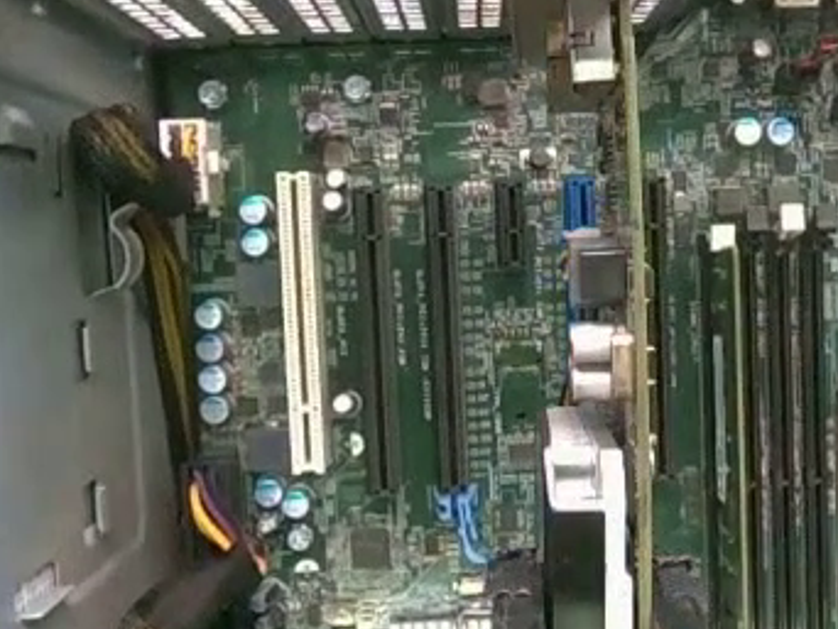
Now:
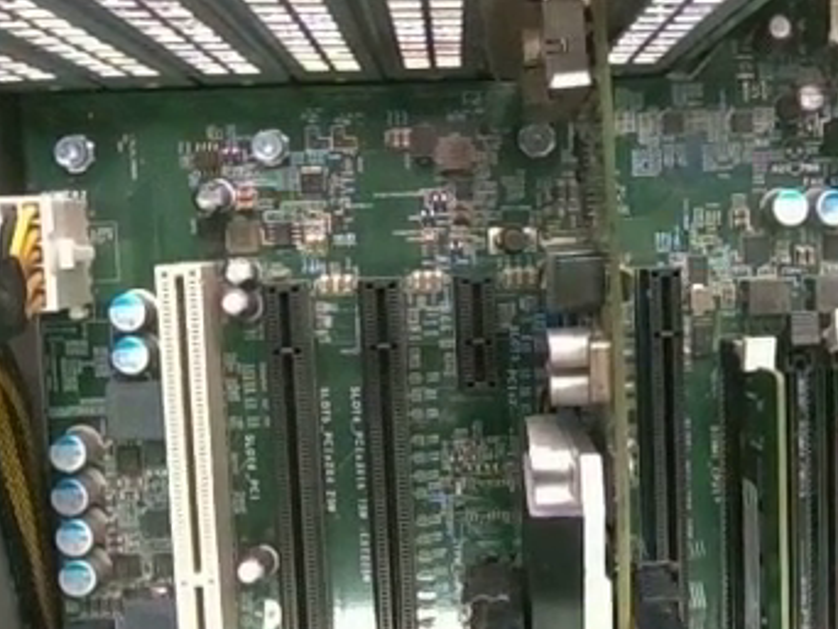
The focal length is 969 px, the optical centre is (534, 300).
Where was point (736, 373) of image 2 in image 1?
[706, 254]
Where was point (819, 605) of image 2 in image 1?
[775, 442]
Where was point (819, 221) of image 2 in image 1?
[770, 142]
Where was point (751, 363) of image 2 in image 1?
[716, 244]
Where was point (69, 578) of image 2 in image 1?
[208, 410]
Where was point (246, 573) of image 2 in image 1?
[339, 407]
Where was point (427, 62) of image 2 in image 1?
[475, 23]
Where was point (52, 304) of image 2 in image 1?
[205, 198]
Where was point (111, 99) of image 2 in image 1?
[239, 53]
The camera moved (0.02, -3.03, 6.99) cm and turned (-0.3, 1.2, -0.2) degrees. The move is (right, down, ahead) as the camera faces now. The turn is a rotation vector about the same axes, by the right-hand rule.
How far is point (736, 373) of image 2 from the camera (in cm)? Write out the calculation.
Same point in image 1: (706, 254)
Lens distortion: small
With the camera's turn undone = (706, 254) rotated by (0.3, -1.2, 0.2) degrees = (685, 250)
Parallax in y = 250 - 373 = -123 px
Pixels from centre = 250 - 300 = -50 px
Depth = (focal length * move down - pixels from centre * move ahead) / parallax = (969 * (-3.03) - (-50) * 6.99) / (-123) = (-2936.07 - (-349.5)) / (-123) = -2586.57 / (-123) = 21.0 cm
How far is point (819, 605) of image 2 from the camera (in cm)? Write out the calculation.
Same point in image 1: (775, 442)
Lens distortion: small
With the camera's turn undone = (775, 442) rotated by (0.3, -1.2, 0.2) degrees = (753, 437)
Parallax in y = 437 - 605 = -168 px
Pixels from centre = 437 - 300 = 137 px
Depth = (focal length * move down - pixels from centre * move ahead) / parallax = (969 * (-3.03) - 137 * 6.99) / (-168) = (-2936.07 - 957.63) / (-168) = -3893.7 / (-168) = 23.2 cm
